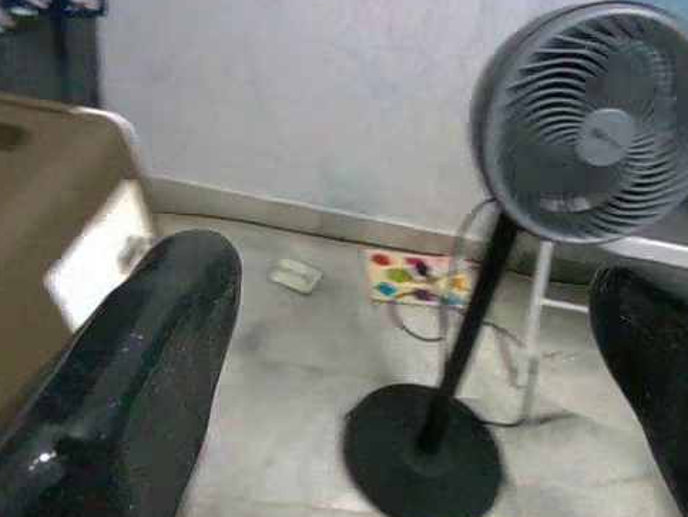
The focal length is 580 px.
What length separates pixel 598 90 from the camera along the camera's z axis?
57.2 cm

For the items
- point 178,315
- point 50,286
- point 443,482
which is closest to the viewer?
point 178,315

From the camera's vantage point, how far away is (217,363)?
0.096 meters

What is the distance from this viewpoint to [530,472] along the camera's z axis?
3.339ft

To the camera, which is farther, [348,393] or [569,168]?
[348,393]

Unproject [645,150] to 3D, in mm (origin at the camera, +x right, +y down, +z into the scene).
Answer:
(324, -116, 599)

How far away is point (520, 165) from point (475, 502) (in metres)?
0.591

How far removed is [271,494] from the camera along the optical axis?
918 millimetres

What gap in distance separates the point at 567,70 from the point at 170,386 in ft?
1.904

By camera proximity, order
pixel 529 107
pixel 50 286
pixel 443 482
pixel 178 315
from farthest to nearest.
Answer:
pixel 443 482
pixel 529 107
pixel 50 286
pixel 178 315

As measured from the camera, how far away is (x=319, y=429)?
3.341 ft

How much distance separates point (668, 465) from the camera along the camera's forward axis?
0.259 ft

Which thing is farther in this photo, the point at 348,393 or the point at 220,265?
the point at 348,393

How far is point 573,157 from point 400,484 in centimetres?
60.3

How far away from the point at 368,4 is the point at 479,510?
3.249ft

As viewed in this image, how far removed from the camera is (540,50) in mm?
547

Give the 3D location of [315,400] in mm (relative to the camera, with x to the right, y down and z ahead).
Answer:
(-51, 257, 1066)

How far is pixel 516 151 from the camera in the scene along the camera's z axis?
59.6cm

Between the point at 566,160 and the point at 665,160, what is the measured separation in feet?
0.378

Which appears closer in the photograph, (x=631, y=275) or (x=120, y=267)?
(x=631, y=275)

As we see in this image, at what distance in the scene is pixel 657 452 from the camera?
83mm

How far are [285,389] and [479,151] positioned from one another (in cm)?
63.9

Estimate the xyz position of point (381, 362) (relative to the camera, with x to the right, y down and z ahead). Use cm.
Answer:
(7.4, 20.7, 116.8)
